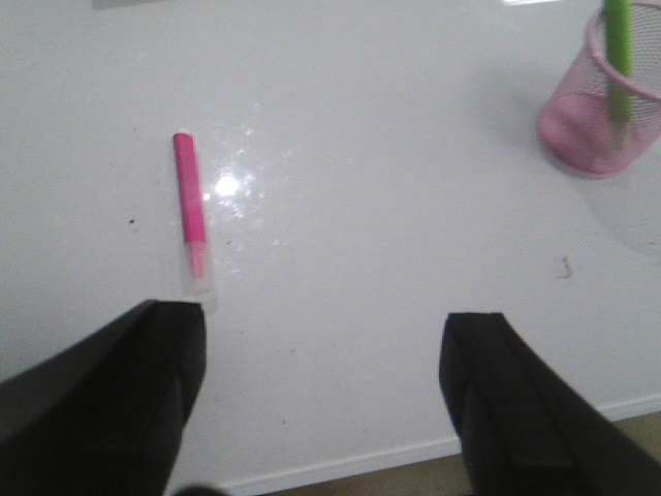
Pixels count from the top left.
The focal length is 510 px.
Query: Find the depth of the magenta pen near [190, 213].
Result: Close to 0.362 meters.
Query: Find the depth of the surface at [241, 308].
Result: Close to 0.344 meters.
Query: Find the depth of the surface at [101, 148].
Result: Close to 0.396 meters.
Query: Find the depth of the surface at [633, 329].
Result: Close to 0.346 meters.
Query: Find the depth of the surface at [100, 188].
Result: Close to 0.380 meters.
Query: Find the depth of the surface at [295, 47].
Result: Close to 0.446 meters.
